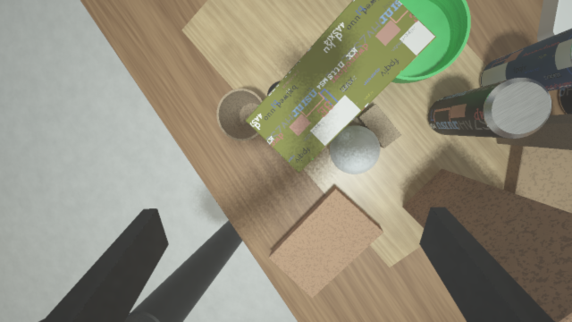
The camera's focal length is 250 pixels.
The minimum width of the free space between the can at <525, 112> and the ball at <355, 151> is 0.08 m.
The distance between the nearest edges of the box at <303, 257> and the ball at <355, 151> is 0.03 m.
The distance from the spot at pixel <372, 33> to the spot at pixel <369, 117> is 0.20 m.
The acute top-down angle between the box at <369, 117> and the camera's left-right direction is 50 degrees.
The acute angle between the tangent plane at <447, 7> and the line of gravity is 6 degrees.
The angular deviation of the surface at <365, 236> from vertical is 90 degrees.
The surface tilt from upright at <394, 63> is 90 degrees.
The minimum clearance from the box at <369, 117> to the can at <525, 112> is 0.04 m.
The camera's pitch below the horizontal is 78 degrees.
